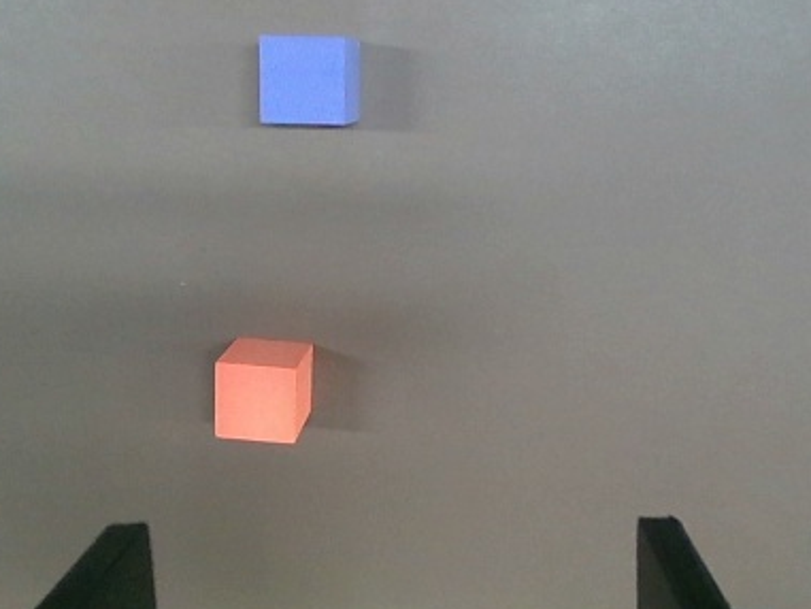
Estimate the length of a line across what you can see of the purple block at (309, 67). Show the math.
Real size ≈ 6.2 cm
Edge pixels: (309, 35), (309, 126)
Size in pixels = 126 − 35 = 91 px
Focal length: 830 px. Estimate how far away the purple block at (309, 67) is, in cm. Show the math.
Distance = focal length × real size / size in pixels = 830 × 6.2 / 91 = 56.5 cm
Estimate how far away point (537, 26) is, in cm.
60.7
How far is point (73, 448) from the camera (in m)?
0.701
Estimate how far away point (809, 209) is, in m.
0.619
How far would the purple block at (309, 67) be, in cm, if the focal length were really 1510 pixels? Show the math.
Distance = focal length × real size / size in pixels = 1510 × 6.2 / 91 = 102.9 cm
